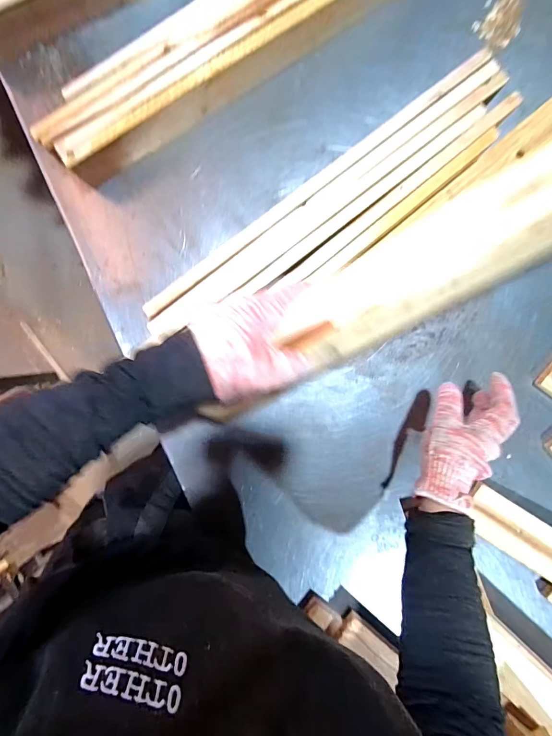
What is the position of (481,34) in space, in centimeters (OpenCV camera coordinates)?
(25.7, -41.7, 45.1)

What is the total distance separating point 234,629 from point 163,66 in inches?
20.96

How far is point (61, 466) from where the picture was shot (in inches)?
10.05

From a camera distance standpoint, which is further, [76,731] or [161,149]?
[161,149]

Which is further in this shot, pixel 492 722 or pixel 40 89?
pixel 40 89

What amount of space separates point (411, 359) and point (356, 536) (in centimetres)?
25.1

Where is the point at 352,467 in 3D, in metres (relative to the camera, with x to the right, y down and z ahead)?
(0.103, 0.134, 0.487)

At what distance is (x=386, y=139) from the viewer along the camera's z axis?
407 mm

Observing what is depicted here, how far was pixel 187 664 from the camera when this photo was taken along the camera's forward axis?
16.5 cm

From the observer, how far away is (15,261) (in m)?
1.193

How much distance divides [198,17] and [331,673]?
60.9cm

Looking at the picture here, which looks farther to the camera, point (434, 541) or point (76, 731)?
point (434, 541)

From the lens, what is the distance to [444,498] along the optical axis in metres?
0.370

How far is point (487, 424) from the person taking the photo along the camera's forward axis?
381 mm

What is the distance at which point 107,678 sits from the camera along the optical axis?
0.146 m

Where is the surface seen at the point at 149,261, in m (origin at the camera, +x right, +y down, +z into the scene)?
(-0.168, -0.141, 0.477)

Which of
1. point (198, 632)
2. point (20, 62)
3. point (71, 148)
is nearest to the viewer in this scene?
point (198, 632)

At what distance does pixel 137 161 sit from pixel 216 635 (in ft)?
1.698

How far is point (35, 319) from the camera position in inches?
47.54

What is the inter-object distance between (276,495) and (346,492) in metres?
0.096

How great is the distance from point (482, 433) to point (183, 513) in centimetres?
37.1

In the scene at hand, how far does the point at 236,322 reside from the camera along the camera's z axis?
0.262 meters

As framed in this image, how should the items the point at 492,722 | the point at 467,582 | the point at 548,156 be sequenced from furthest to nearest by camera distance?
1. the point at 467,582
2. the point at 492,722
3. the point at 548,156
